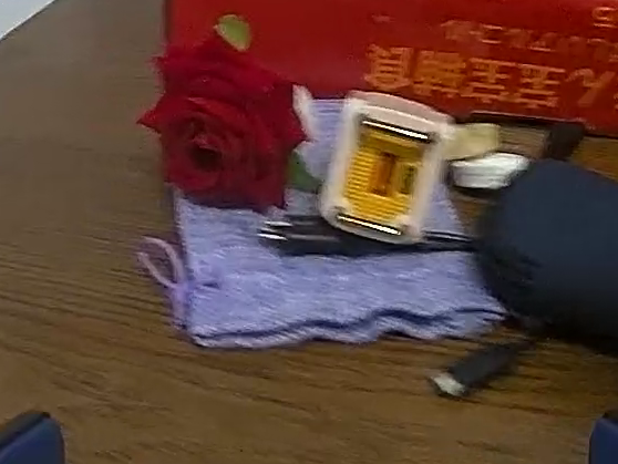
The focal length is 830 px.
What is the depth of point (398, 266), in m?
0.25
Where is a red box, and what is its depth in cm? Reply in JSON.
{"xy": [442, 30], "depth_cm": 32.7}
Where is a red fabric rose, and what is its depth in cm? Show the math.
Location: (227, 125)
Edge pixels: (196, 199), (244, 55)
Size in the image = √((244 - 196)² + (199 - 55)²) = 152 px
Physical size ≈ 4.9 cm
Depth = focal length · physical size / size in the image = 830 · 4.9 / 152 = 26.8 cm
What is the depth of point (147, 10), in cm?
45.3
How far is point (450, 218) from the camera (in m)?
0.28
